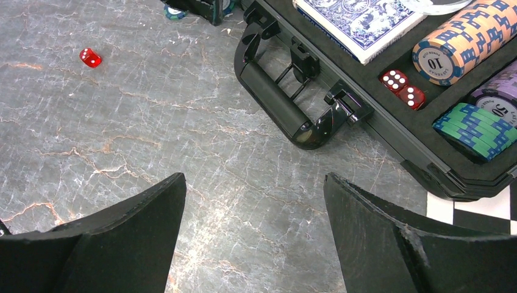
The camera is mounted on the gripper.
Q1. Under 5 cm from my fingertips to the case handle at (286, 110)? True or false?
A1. False

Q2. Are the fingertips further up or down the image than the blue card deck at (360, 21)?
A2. In the image, the fingertips appear further down.

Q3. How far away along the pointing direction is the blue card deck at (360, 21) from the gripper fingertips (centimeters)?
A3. Estimated 13.0 cm.

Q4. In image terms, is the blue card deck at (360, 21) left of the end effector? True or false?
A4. False

